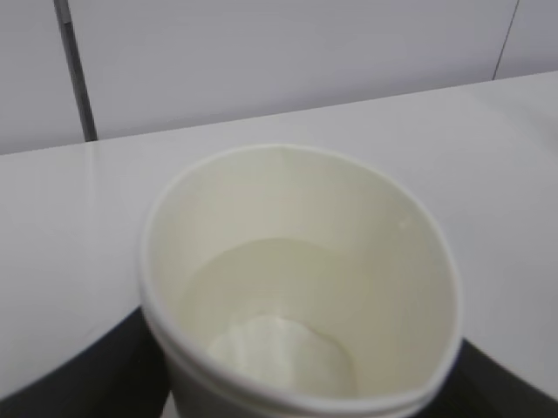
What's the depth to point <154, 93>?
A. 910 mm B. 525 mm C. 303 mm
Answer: C. 303 mm
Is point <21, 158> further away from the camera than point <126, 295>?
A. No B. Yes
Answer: B. Yes
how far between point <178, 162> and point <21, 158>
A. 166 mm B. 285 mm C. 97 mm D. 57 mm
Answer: C. 97 mm
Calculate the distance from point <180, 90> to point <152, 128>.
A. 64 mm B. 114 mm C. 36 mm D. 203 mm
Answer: C. 36 mm
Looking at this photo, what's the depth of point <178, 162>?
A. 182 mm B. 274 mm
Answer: B. 274 mm
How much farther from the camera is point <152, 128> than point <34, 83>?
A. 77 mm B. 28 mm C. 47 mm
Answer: C. 47 mm
